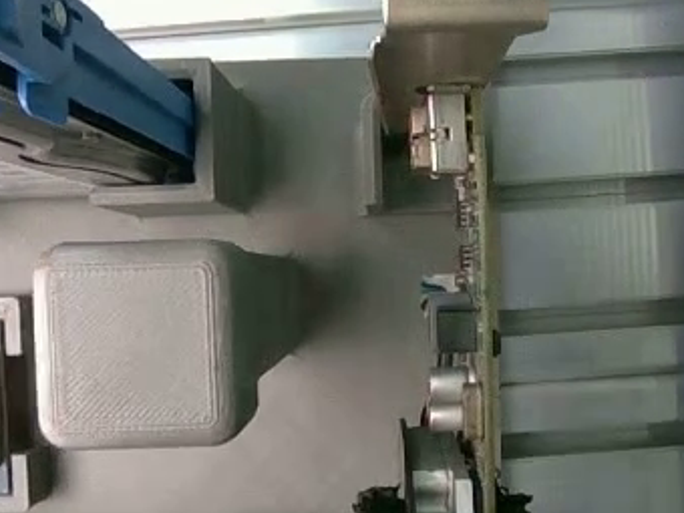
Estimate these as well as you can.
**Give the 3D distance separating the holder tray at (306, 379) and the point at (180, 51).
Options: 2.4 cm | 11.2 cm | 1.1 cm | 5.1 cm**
11.2 cm

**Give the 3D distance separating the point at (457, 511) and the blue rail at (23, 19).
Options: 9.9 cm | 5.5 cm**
9.9 cm

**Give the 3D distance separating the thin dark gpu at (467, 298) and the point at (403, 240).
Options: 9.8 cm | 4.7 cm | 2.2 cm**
9.8 cm

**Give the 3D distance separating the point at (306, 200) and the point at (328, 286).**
2.8 cm

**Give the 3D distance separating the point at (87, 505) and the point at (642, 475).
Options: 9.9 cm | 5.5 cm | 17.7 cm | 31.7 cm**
17.7 cm

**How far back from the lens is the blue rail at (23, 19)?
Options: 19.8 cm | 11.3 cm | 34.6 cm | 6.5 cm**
11.3 cm

